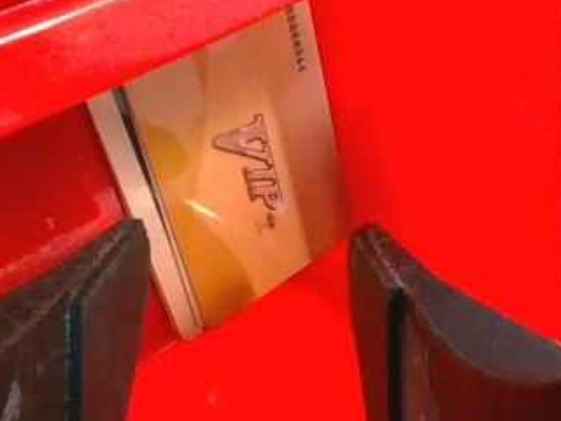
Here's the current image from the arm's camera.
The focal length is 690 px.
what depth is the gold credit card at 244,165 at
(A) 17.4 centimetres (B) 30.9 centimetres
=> A
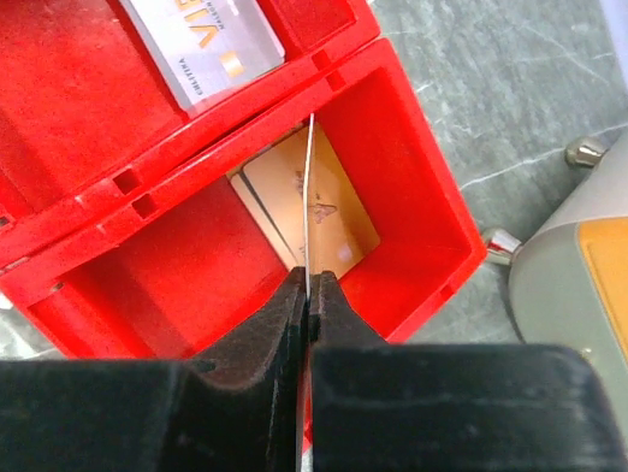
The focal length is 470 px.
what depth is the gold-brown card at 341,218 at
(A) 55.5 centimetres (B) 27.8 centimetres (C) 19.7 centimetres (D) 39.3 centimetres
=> B
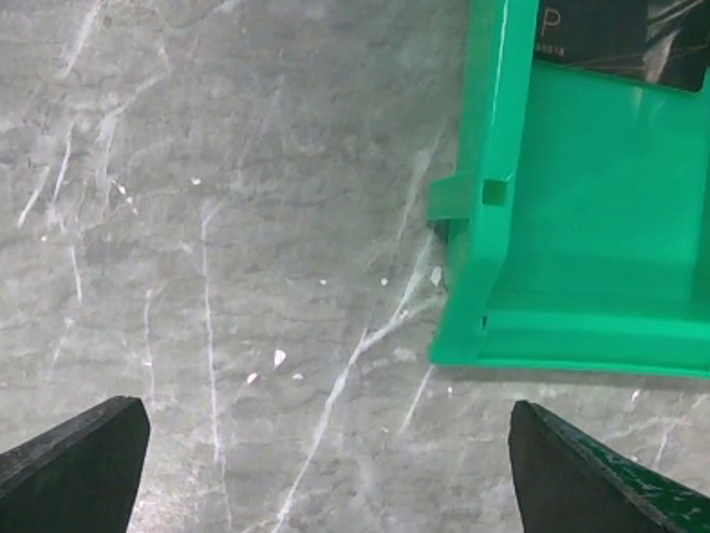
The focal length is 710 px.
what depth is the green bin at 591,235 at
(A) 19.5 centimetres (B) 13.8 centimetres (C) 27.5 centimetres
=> C
